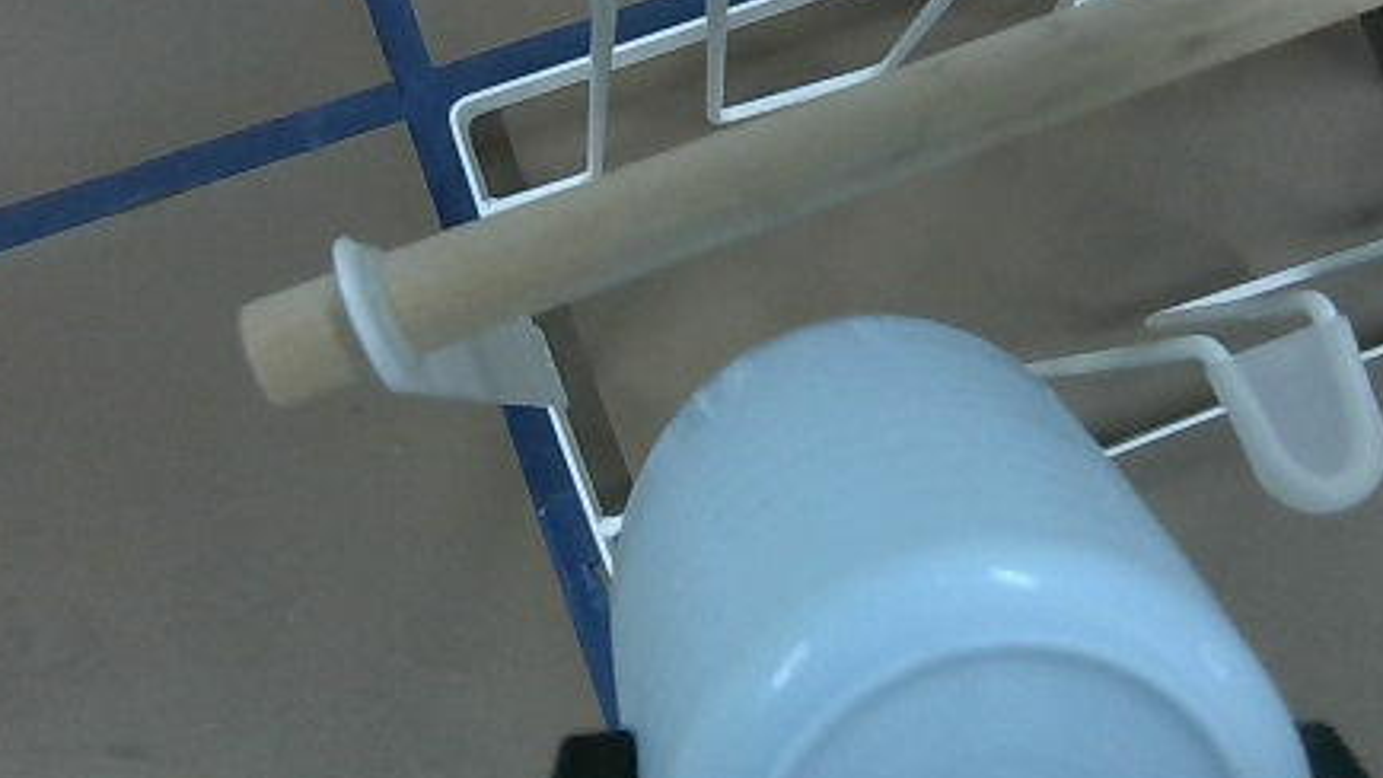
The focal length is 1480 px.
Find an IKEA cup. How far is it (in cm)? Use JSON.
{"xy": [957, 709], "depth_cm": 12.9}
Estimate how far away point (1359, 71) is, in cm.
36.1
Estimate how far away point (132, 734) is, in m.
0.333
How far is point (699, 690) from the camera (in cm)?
13.4
